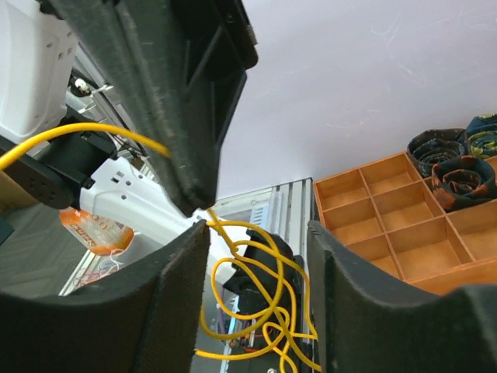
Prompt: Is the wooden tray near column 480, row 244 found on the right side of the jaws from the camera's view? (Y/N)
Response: Y

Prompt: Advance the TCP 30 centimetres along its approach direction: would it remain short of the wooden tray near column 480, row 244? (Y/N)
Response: N

